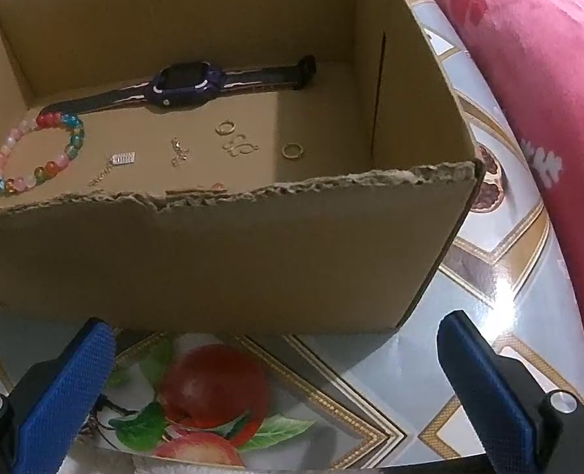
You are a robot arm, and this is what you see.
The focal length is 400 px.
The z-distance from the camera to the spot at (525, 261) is 195 mm.
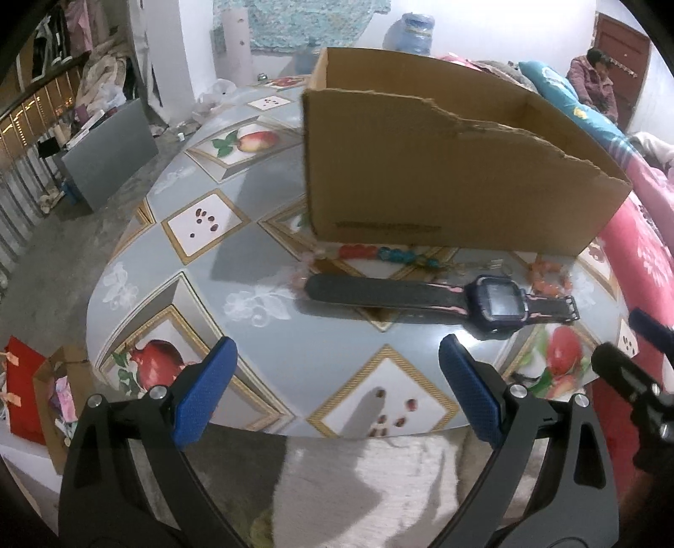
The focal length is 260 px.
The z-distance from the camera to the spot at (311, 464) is 122 mm.
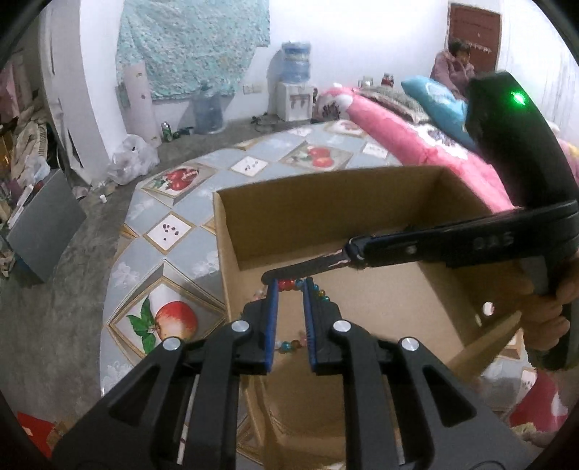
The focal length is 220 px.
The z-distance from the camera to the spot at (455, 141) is 551 mm.
